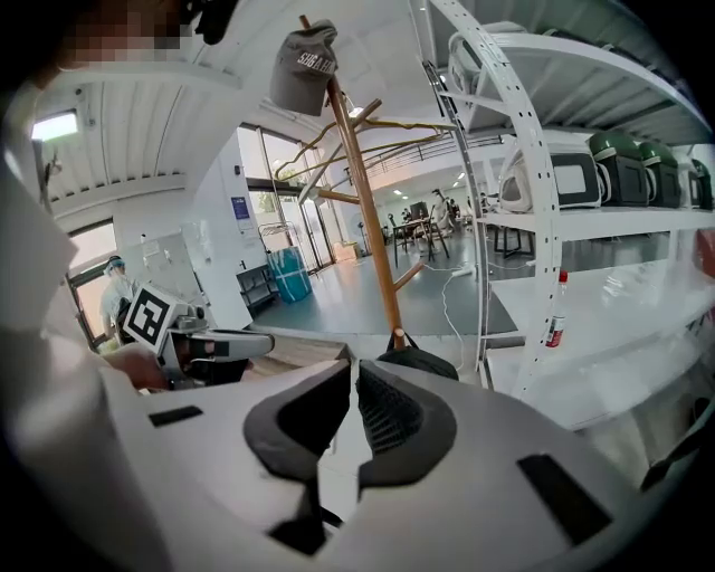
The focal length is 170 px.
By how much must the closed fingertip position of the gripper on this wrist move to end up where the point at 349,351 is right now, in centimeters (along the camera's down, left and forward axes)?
(61.7, 6.3, 138.7)

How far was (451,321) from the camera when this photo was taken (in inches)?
46.40

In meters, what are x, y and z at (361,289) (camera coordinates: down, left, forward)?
(0.154, -0.072, 2.516)

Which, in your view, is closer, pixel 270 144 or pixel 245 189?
pixel 245 189

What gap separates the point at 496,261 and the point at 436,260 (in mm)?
1044

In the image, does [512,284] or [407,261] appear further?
[407,261]

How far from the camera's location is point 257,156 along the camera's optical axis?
3.564 metres

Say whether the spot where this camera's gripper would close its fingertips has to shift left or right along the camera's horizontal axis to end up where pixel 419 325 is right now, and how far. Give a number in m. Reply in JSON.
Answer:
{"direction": "right", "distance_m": 0.513}

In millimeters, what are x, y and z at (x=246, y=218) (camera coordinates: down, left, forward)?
(-1272, 2286, 3007)

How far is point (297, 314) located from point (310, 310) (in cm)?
18.7

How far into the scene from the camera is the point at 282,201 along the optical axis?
13.706 ft

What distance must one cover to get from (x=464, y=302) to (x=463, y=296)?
118mm

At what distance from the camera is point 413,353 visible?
0.393 meters

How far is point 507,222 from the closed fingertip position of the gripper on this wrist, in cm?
58.9

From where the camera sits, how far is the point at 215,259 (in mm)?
2166

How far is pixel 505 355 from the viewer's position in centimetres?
79.8

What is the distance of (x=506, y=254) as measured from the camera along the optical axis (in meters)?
2.046

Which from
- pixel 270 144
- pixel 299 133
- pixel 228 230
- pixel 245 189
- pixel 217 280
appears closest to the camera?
pixel 217 280

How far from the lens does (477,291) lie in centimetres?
146.4

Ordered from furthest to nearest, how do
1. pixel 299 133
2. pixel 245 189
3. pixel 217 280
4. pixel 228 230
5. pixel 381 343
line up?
pixel 299 133 > pixel 245 189 > pixel 228 230 > pixel 217 280 > pixel 381 343

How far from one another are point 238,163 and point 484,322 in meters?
4.869

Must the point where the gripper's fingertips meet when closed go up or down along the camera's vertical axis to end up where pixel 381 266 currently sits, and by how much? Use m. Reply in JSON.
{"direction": "up", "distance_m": 0.083}

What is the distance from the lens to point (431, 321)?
4.185 ft

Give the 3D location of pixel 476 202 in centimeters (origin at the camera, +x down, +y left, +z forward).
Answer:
(-37.9, -59.1, 68.2)

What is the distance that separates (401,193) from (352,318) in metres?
5.189

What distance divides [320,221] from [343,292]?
361.2cm

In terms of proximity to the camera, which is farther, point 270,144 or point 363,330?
point 270,144
